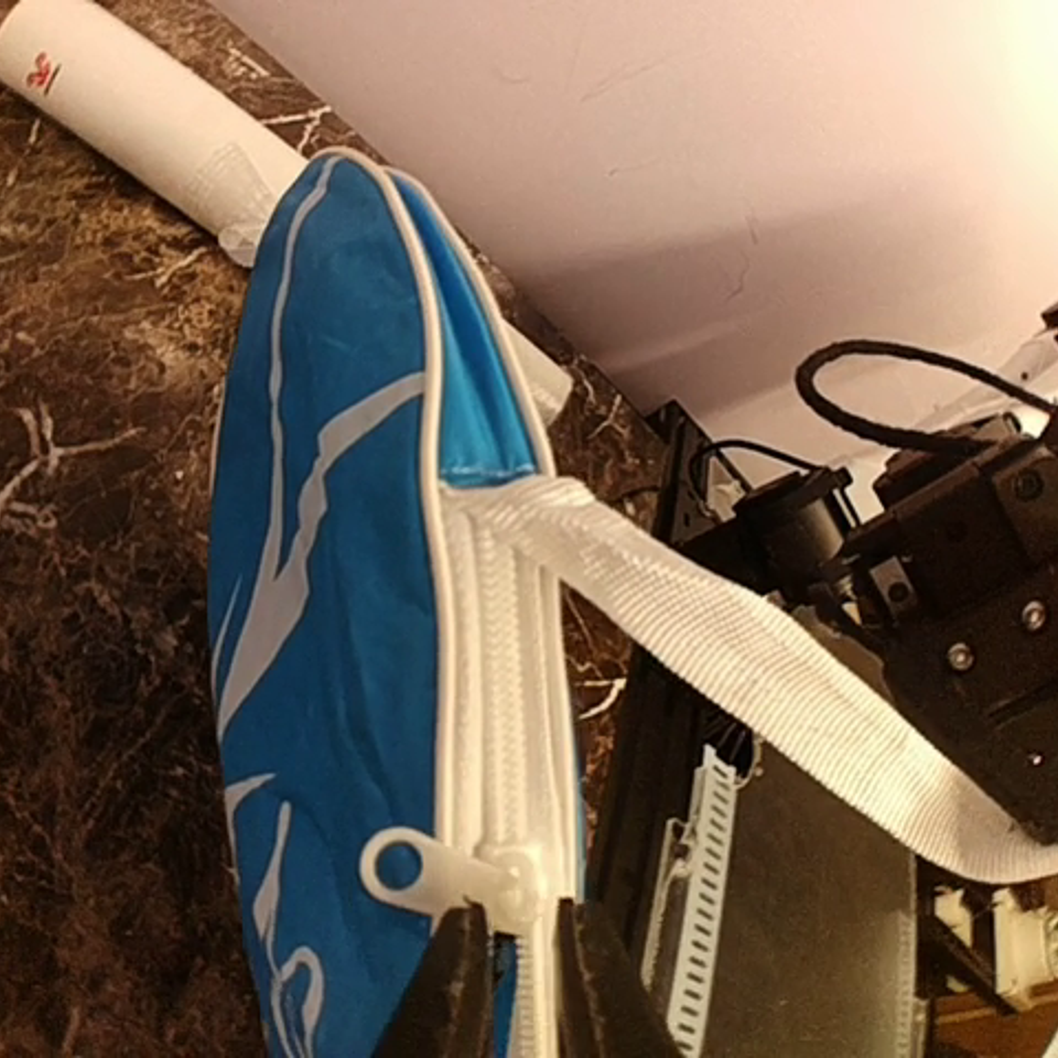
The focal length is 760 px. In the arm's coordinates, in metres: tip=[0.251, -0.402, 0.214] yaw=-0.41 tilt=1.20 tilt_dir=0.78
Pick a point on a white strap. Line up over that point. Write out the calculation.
White strap: pixel (768, 684)
Spot straight below the gripper: (126, 944)
Gap right in the picture ≈ 0.026 m
Gap up in the picture ≈ 0.035 m
Picture right, in the arm's axes = (cos(yaw), sin(yaw)) = (cos(-0.41), sin(-0.41)) = (0.917, -0.399)
Picture up, in the arm's axes = (-sin(yaw), cos(yaw)) = (0.399, 0.917)
Move = gap right × picture right + gap up × picture up = 0.026 × (0.917, -0.399) + 0.035 × (0.399, 0.917) = (0.038, 0.022) m
Target = tip + move = (0.251, -0.402) + (0.038, 0.022) = (0.289, -0.380) m
Length of the move = √(0.038² + 0.022²) = 0.044 m
Lined up to begin with (within 0.02 m)? 0.044 ≥ 0.02, so no
